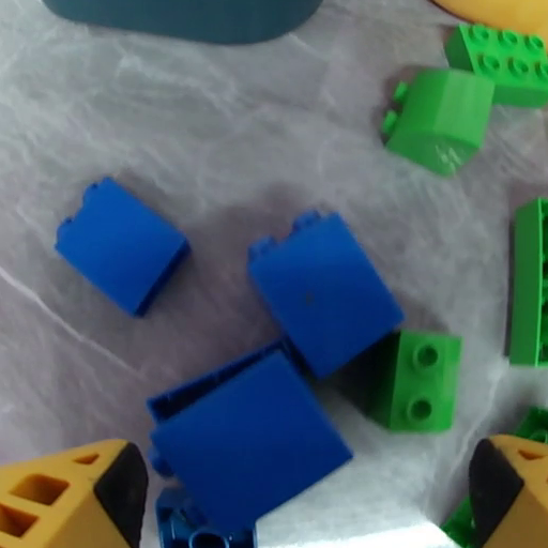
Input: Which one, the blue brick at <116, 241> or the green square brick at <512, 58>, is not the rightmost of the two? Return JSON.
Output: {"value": "the blue brick"}
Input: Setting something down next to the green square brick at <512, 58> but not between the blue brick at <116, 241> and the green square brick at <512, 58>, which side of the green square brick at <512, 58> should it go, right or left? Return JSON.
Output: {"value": "right"}
